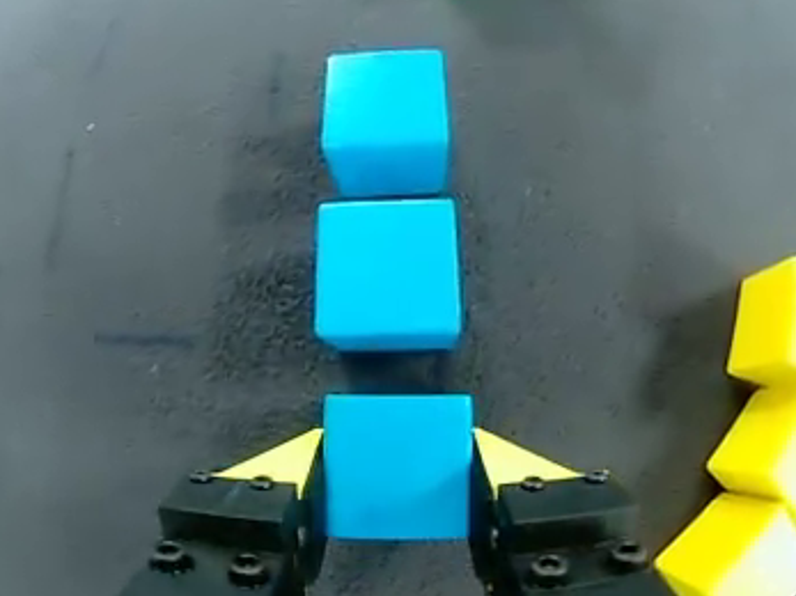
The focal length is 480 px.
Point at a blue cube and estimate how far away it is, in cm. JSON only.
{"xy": [386, 118], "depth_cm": 11.5}
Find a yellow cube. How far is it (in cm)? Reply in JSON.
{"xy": [794, 335], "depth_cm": 9.2}
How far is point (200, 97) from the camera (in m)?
0.157
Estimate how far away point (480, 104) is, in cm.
15.0
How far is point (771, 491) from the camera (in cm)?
8.1
